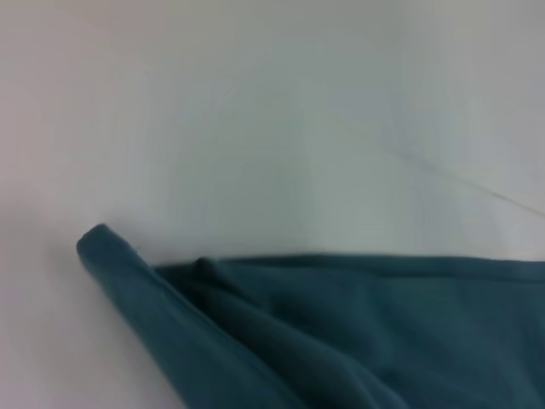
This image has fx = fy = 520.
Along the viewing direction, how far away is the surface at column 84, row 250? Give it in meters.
0.244 m.
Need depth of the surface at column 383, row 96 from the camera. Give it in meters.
0.468 m.
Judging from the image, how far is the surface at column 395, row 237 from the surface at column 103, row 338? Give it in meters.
0.236 m.
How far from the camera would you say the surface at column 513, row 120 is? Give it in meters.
0.626 m.
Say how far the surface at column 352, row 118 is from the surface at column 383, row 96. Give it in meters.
0.061 m.
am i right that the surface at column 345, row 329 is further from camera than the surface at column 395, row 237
No.
